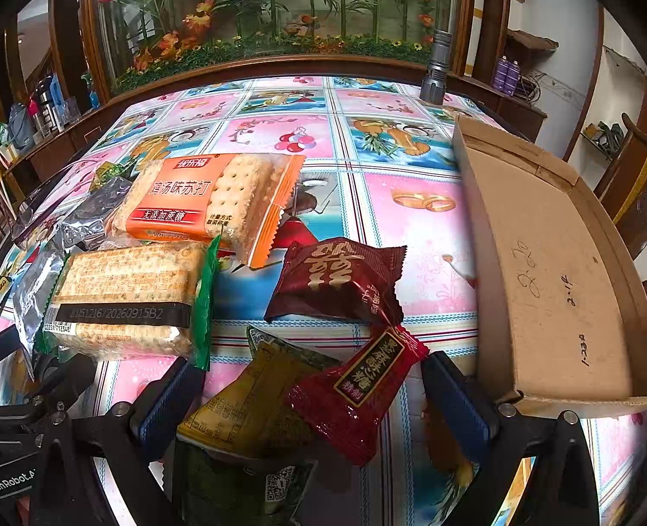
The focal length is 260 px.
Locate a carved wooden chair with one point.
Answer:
(640, 212)

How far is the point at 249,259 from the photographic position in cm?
12.0

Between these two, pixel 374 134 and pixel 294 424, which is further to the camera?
pixel 374 134

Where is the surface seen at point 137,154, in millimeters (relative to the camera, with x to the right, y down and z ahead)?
(-233, -141, 253)

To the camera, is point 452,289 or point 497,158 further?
point 497,158

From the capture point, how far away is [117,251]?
3.81 inches

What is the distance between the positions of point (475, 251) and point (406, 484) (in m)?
0.134

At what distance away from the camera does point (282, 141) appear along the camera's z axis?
9.65 inches

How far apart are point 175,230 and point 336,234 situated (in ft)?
0.306

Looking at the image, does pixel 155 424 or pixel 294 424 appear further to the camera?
pixel 294 424

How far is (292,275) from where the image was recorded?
115 mm

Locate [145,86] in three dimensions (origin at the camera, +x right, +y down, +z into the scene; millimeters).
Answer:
(-819, -848, 815)

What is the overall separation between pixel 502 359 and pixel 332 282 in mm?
77

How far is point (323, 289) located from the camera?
0.104 metres

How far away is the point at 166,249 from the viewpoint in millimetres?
99

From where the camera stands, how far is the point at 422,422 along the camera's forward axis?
94 millimetres

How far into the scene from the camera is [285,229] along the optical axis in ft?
0.537

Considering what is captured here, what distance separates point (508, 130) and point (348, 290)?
511mm
